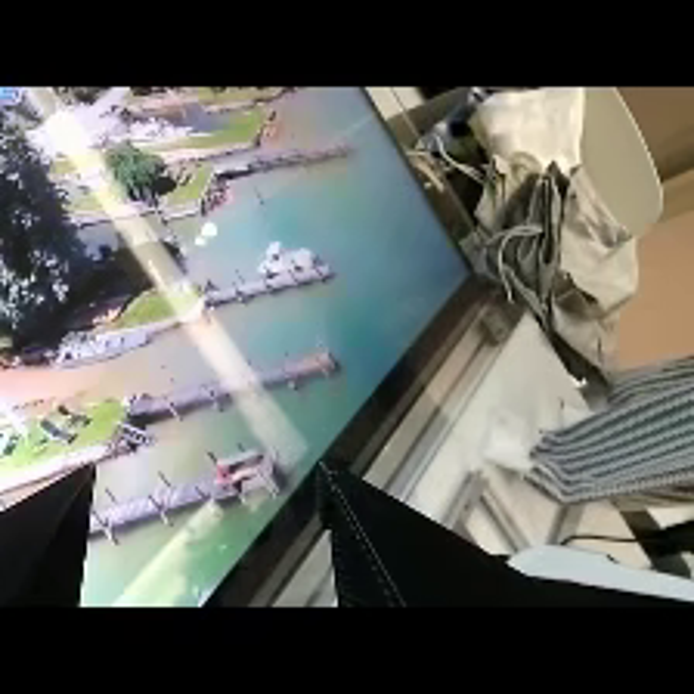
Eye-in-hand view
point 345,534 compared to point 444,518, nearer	Point 345,534.
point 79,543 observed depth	14.6 centimetres.
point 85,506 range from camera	15.0 centimetres.
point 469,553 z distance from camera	11.8 centimetres.
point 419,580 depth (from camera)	10.9 centimetres.
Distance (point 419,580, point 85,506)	7.5 centimetres.
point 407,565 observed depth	11.4 centimetres.
